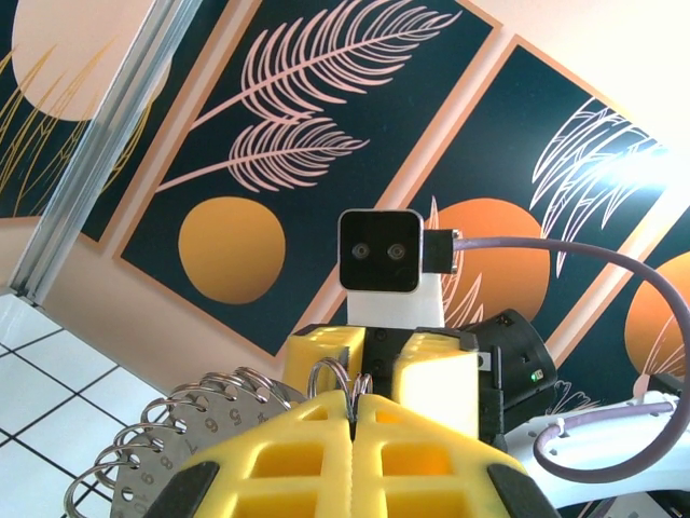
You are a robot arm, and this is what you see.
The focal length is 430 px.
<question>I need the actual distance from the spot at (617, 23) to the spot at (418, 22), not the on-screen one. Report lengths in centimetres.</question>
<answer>Just about 27.7 centimetres.</answer>
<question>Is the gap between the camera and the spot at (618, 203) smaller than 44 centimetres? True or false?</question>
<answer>False</answer>
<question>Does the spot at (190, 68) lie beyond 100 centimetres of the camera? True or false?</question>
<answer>False</answer>
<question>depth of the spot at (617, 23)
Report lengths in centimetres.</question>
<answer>The camera is 59.5 centimetres from the spot at (617, 23).</answer>
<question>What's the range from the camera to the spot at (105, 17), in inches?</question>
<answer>Approximately 21.4 inches.</answer>
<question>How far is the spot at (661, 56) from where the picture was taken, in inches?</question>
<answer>The depth is 23.6 inches.</answer>
